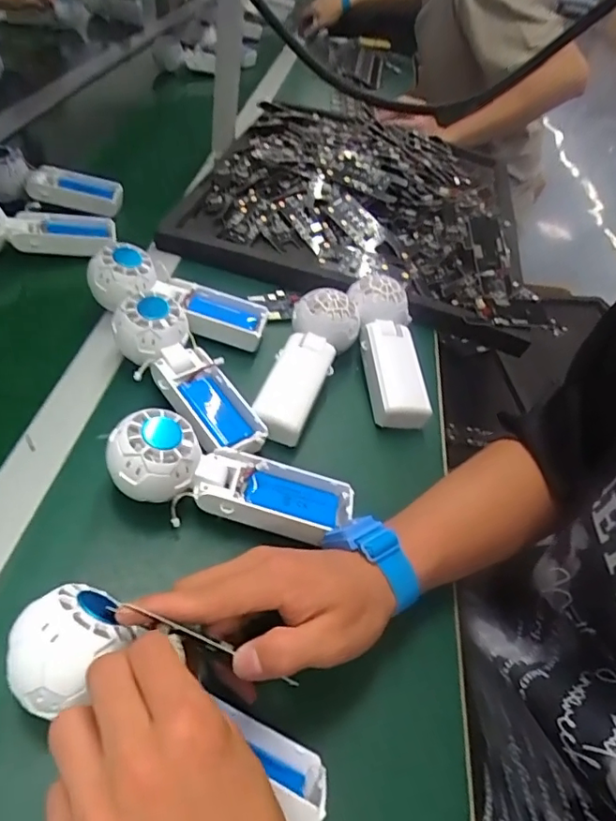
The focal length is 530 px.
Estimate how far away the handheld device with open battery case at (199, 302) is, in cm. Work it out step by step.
Endpoints: (87, 267), (266, 323)
Real size ≈ 18.3 cm
Size in pixels = √((266 - 87)² + (323 - 267)²) = 188 px
Distance from the camera = focal length × real size / size in pixels = 530 × 18.3 / 188 = 51.6 cm
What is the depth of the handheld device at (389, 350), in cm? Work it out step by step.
Endpoints: (372, 273), (405, 429)
Real size ≈ 15.1 cm
Size in pixels = √((405 - 372)² + (429 - 273)²) = 159 px
Distance from the camera = focal length × real size / size in pixels = 530 × 15.1 / 159 = 50.3 cm
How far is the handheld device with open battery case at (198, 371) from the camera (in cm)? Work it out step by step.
Endpoints: (127, 298), (252, 452)
Real size ≈ 16.7 cm
Size in pixels = √((252 - 127)² + (452 - 298)²) = 198 px
Distance from the camera = focal length × real size / size in pixels = 530 × 16.7 / 198 = 44.7 cm
